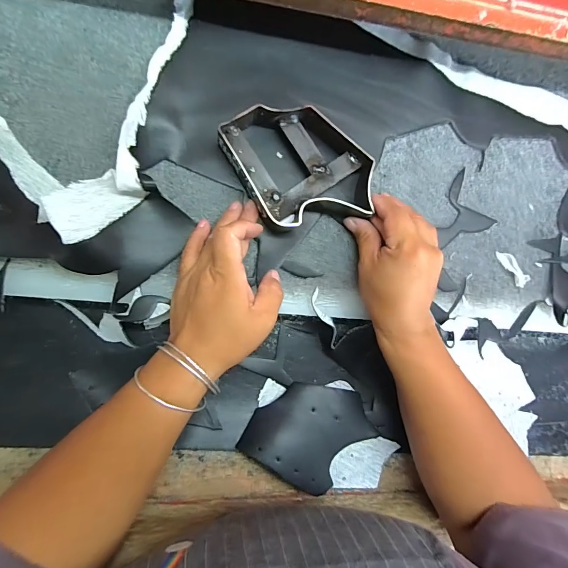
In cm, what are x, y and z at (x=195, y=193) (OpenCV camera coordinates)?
(-8.6, -8.7, 33.3)

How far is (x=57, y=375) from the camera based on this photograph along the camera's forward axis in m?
0.345

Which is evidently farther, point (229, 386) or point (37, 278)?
point (229, 386)

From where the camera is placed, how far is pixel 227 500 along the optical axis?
34.6cm

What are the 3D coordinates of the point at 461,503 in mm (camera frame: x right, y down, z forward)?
(156, 193, 303)

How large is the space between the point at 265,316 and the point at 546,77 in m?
0.428

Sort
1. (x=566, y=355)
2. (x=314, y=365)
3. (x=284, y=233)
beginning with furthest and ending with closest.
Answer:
(x=566, y=355)
(x=314, y=365)
(x=284, y=233)

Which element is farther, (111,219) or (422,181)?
(422,181)

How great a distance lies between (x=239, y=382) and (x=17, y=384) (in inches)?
8.69

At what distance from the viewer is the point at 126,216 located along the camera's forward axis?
30.5cm

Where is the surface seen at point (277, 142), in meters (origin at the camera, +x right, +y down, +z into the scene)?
(-0.006, -0.140, 0.341)

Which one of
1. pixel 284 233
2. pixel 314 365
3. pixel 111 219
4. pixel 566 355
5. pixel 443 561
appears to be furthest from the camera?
pixel 566 355

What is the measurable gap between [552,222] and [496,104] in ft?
0.492

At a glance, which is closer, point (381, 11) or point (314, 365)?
point (381, 11)

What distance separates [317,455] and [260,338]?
0.499 ft

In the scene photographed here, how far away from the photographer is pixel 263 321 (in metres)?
0.290

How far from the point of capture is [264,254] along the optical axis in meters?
0.342

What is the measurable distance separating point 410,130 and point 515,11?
0.124 metres

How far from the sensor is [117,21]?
12.55 inches

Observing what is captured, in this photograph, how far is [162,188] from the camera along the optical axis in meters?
0.326

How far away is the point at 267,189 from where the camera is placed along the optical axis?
32.2 centimetres

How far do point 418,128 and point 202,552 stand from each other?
416 millimetres

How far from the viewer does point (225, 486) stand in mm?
350
